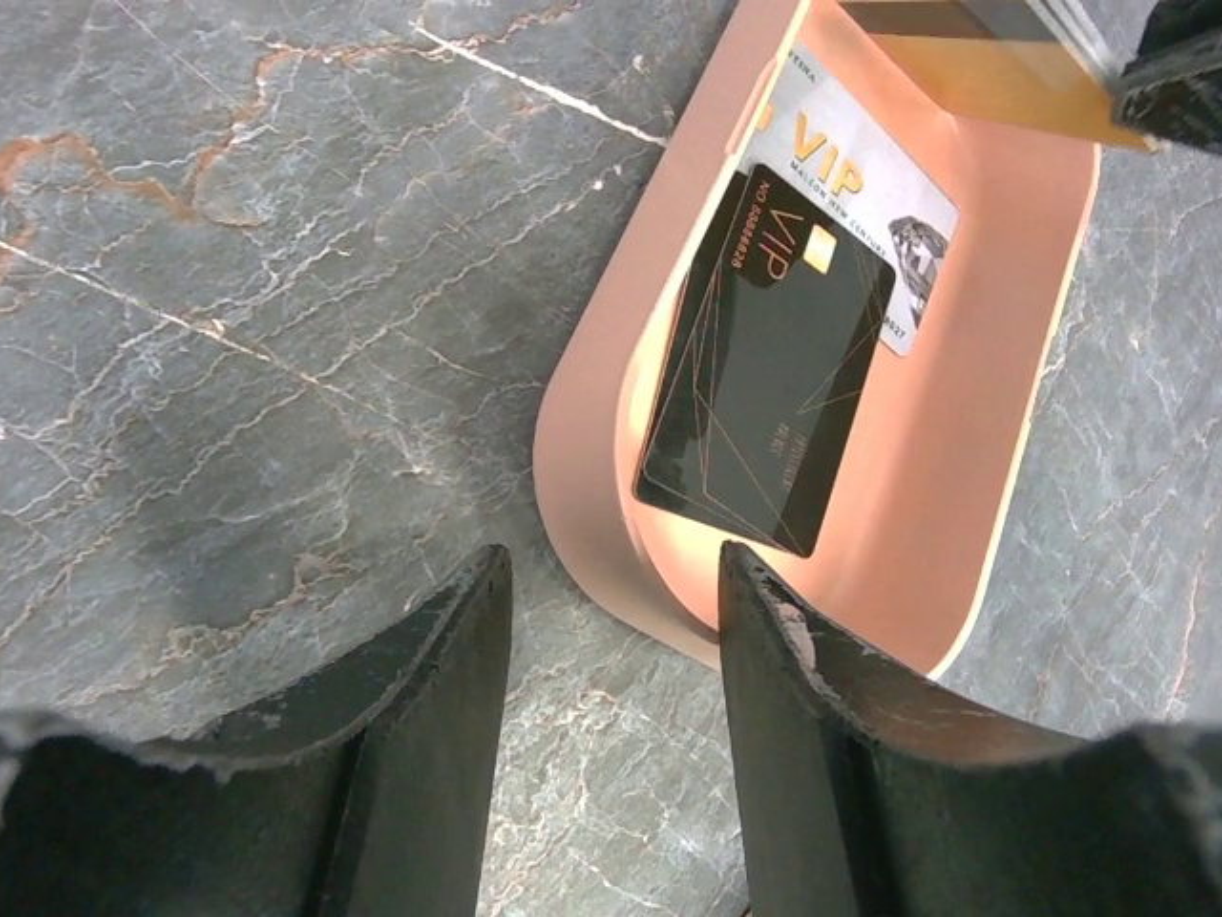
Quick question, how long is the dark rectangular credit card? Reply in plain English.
The span of the dark rectangular credit card along its longest direction is 86 millimetres.

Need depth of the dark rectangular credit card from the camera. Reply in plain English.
Seen from the camera, the dark rectangular credit card lies at a depth of 204 millimetres.

